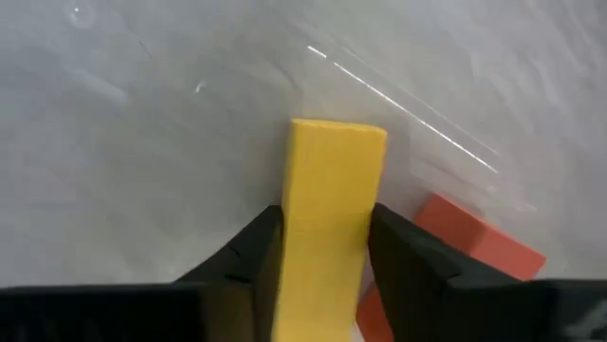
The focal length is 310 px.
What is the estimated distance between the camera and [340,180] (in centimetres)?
9.4

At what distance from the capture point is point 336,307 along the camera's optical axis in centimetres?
10.2

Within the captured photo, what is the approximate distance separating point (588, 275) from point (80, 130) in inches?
8.03

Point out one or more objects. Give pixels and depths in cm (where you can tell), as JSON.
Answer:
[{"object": "yellow bar block", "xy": [334, 161], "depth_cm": 9.2}, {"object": "red block", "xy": [463, 249]}]

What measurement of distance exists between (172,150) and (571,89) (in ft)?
0.459

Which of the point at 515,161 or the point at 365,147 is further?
the point at 515,161

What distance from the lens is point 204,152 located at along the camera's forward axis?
0.100 meters

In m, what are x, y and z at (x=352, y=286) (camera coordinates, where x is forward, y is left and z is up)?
(0.102, -0.017, -0.038)

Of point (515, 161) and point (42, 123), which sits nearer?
point (42, 123)

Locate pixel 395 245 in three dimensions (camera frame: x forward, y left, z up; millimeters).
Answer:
(81, -25, -20)

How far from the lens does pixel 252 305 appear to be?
0.061 m

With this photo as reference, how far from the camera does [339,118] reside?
102 millimetres

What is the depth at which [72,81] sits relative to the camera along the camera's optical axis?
0.090 meters

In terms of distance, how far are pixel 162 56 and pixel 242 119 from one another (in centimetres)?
2.9

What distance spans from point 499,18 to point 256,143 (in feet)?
0.293

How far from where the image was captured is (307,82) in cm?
9.8

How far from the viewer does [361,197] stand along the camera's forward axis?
0.314ft
